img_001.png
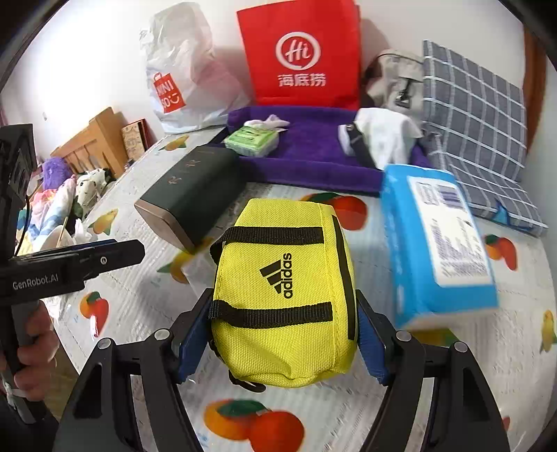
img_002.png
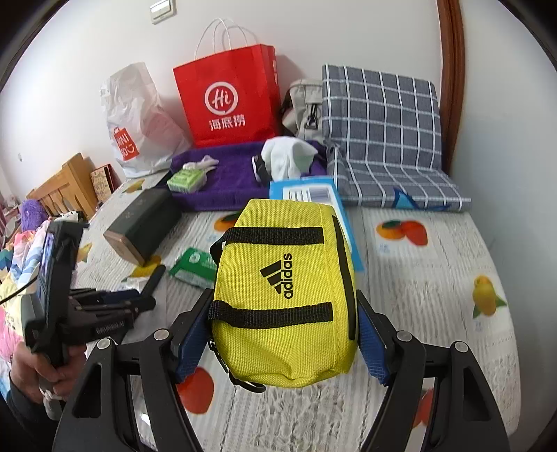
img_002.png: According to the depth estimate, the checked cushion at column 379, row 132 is 14 inches from the camera.
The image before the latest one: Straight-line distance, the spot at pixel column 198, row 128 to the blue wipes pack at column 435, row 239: 20 inches.
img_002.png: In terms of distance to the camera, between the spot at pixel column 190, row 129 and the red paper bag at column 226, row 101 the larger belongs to the spot at pixel column 190, row 129.
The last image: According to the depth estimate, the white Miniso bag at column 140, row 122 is 15 inches from the camera.
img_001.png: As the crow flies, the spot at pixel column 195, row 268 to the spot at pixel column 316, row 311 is 6 inches.
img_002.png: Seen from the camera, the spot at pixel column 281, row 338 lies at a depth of 4 inches.
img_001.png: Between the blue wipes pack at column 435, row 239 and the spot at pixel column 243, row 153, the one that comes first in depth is the blue wipes pack at column 435, row 239.
